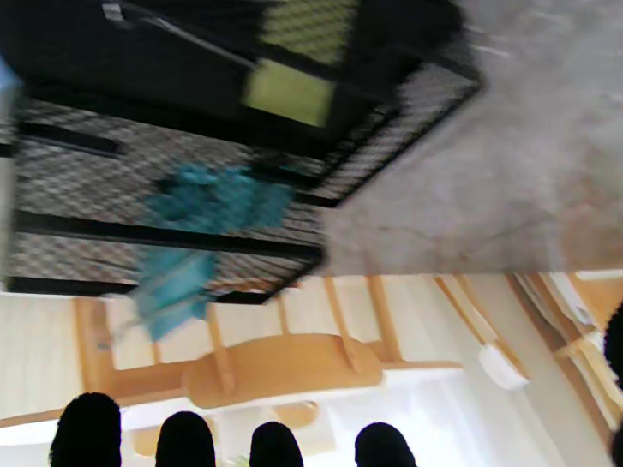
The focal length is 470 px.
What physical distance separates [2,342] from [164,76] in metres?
0.272

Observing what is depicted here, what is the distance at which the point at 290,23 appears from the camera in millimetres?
173

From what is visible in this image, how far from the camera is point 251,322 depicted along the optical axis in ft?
1.384

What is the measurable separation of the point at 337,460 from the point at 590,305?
42.7cm

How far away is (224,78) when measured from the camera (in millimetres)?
216

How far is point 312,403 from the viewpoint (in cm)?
38.1

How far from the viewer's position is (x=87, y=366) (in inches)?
14.21

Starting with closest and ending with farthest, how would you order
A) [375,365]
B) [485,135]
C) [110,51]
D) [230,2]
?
1. [230,2]
2. [110,51]
3. [485,135]
4. [375,365]

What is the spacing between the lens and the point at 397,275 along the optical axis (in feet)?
1.684

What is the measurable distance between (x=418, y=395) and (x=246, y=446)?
0.167m

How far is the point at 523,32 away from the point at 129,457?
0.357 metres

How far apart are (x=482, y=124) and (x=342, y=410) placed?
249 millimetres

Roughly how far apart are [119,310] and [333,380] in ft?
0.640

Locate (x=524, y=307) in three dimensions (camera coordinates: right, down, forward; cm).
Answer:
(25.3, 8.8, 55.3)

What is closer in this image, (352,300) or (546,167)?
(546,167)

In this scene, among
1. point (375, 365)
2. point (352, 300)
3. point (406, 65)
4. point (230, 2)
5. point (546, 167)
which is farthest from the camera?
point (352, 300)

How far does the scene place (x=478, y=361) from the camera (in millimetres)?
477

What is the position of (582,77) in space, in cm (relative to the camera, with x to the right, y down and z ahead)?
(14.5, -8.3, 25.8)

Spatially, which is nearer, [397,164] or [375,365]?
[397,164]

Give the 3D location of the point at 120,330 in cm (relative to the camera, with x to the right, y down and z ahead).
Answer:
(-16.1, 8.2, 38.7)

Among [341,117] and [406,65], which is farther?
[341,117]

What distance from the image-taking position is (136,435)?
336 millimetres

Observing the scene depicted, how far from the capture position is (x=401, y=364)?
43.6 centimetres
